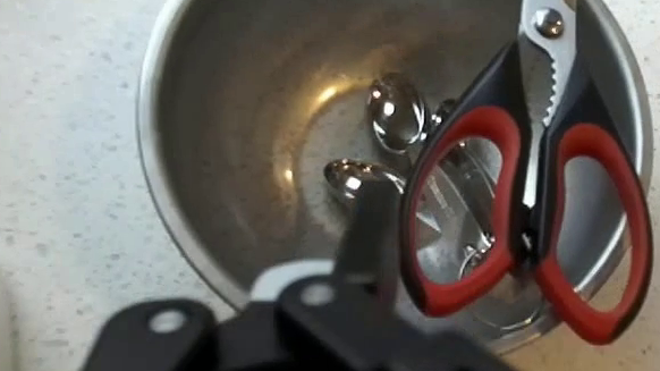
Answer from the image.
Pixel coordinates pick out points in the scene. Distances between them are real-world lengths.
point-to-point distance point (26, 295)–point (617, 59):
25.3 cm.
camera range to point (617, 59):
30.5 cm.
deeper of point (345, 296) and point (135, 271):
Point (135, 271).
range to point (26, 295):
36.2 cm.
